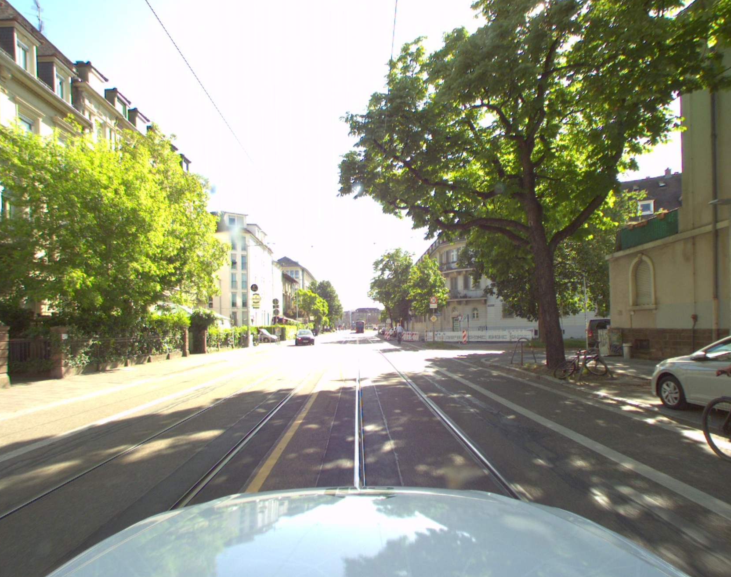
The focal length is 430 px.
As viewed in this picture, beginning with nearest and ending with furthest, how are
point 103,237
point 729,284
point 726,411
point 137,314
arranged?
point 726,411, point 729,284, point 103,237, point 137,314

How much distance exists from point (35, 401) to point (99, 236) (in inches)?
286

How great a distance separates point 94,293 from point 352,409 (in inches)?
435

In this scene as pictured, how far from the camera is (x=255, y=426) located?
6581mm

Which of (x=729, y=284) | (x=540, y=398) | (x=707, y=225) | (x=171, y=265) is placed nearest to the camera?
(x=540, y=398)

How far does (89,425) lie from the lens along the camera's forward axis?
6.81 m

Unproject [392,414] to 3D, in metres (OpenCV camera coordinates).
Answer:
(0.46, 2.18, 7.31)

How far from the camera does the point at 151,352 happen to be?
19.6m

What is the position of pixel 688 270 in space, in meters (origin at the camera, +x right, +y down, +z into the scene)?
(10.13, -0.52, 13.82)

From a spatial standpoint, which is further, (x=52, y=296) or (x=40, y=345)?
(x=40, y=345)

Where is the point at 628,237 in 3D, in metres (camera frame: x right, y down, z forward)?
(10.17, -1.88, 17.07)

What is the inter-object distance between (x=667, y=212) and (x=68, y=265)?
2040 cm

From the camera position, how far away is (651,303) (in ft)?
51.4

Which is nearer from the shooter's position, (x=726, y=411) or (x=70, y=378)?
(x=726, y=411)

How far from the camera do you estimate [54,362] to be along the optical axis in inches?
525

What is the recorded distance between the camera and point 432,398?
355 inches

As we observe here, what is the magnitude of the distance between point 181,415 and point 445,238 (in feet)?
43.2

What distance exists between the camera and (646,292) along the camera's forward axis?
627 inches

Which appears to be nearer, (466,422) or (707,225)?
(466,422)

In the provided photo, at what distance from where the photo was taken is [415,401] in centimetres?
869

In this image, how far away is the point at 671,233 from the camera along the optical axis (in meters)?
14.8

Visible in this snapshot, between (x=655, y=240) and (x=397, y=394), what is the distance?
11.6 meters

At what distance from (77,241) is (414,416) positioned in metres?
13.0
